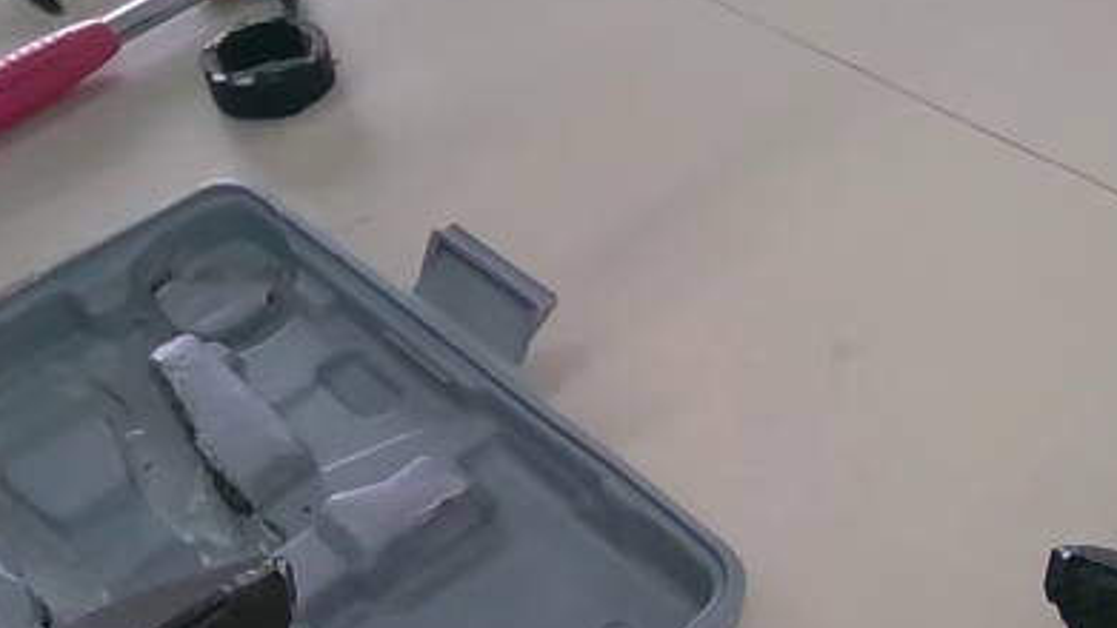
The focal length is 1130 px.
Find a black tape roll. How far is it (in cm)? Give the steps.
Position in the image: (269, 67)
Edge pixels: (208, 88), (327, 49)
Size in pixels = sqrt((327 - 208)**2 + (88 - 49)**2) = 125 px
True size ~ 4.2 cm
Distance from the camera = focal length * true size / size in pixels = 1130 * 4.2 / 125 = 38.0 cm
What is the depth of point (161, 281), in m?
0.312
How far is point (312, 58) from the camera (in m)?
0.380
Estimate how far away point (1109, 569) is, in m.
0.091
